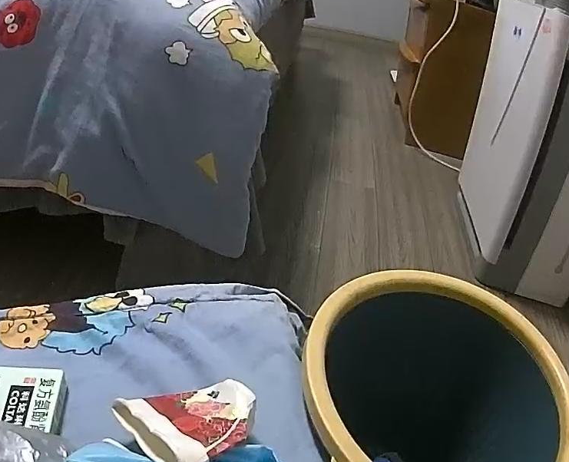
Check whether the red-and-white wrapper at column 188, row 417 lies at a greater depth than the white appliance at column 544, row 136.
No

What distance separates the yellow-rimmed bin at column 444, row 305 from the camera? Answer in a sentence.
I'd estimate 45.5 cm.

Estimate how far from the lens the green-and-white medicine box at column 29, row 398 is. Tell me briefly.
About 29.3 cm.

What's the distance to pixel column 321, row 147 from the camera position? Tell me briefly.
Close to 134.3 cm.

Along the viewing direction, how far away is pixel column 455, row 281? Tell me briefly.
Estimated at 45.3 cm.

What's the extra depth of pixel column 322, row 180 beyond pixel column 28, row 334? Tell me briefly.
by 80.6 cm

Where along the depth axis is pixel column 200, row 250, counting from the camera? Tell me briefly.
About 72.5 cm.

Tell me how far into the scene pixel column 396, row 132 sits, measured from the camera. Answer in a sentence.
Its depth is about 155.7 cm.

